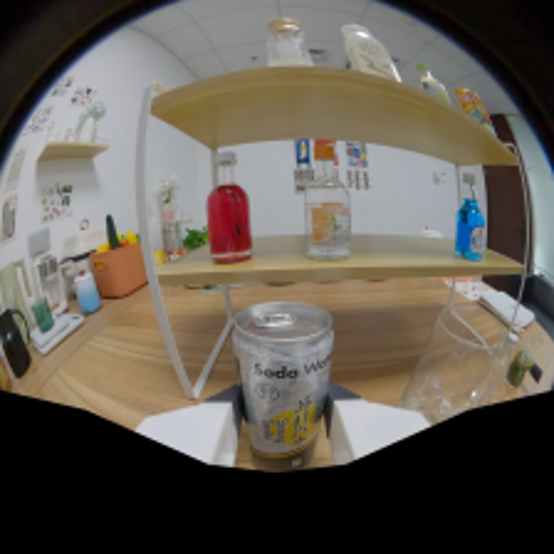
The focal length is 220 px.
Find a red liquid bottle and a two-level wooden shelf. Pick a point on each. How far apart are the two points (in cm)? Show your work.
Red liquid bottle: pixel (228, 211), depth ≈ 16.9 cm
Two-level wooden shelf: pixel (335, 260), depth ≈ 17.1 cm
Difference in the image plane ≈ 9.6 cm
Depth difference = 17.1 - 16.9 = 0.2 cm
Distance = sqrt(difference in the image plane^2 + depth difference^2) = sqrt(9.6^2 + 0.2^2) = 9.6 cm
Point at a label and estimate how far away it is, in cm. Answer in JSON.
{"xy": [327, 221], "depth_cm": 16.1}
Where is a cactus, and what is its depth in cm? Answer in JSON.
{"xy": [112, 231], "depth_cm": 46.9}
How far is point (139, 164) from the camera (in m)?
0.132
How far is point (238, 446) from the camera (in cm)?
15.9
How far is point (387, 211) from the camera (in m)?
1.813
